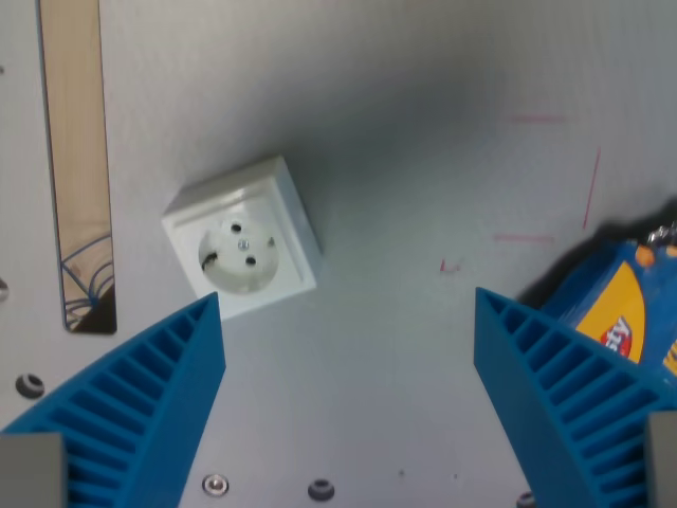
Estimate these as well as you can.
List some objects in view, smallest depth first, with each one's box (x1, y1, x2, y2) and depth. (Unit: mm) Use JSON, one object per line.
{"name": "wooden plank", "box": [40, 0, 113, 308], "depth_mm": 323}
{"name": "white power socket", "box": [162, 157, 321, 319], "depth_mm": 330}
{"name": "blue snack bag", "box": [542, 241, 677, 385], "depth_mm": 349}

